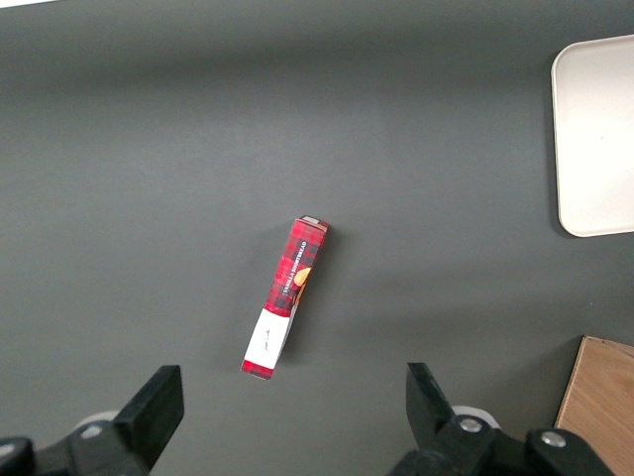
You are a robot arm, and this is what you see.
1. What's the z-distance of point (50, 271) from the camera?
574 millimeters
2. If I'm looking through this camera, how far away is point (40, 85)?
544 millimeters
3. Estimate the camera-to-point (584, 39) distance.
516 millimeters
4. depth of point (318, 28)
523 millimeters
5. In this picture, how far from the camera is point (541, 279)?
552 millimeters
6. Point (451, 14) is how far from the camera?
514 millimeters
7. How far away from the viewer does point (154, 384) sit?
122 millimeters
